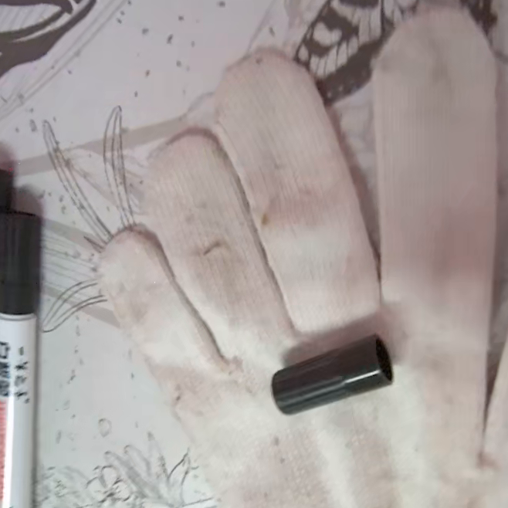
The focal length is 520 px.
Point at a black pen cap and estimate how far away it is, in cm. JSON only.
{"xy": [16, 225], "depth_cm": 18.6}
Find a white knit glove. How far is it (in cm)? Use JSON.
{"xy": [428, 482], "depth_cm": 15.4}
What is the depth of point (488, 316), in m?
0.14
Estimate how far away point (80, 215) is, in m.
0.19
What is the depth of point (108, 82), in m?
0.17
